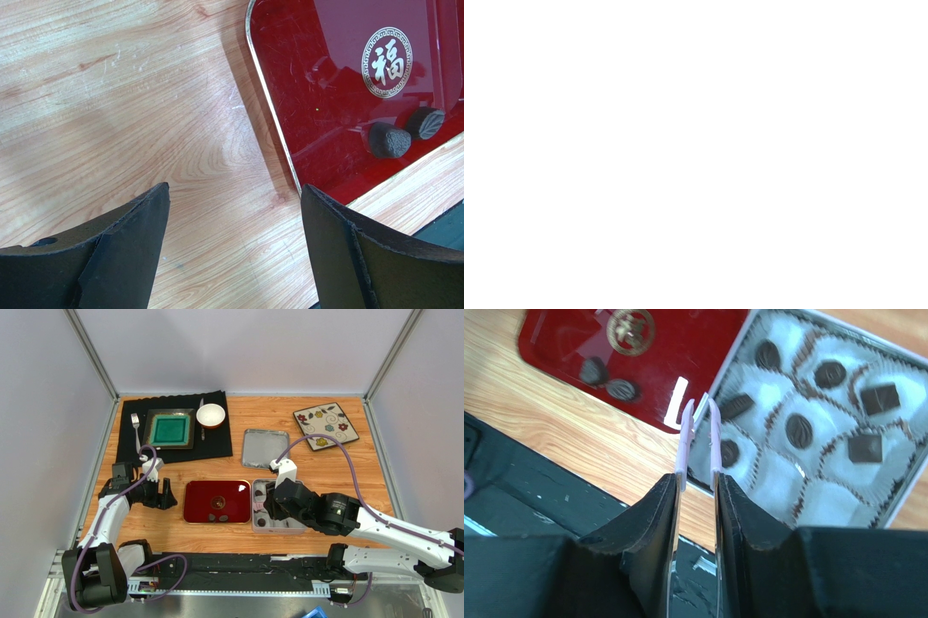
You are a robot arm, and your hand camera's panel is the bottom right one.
| the chocolate located at (799, 430) span across | 24 mm |
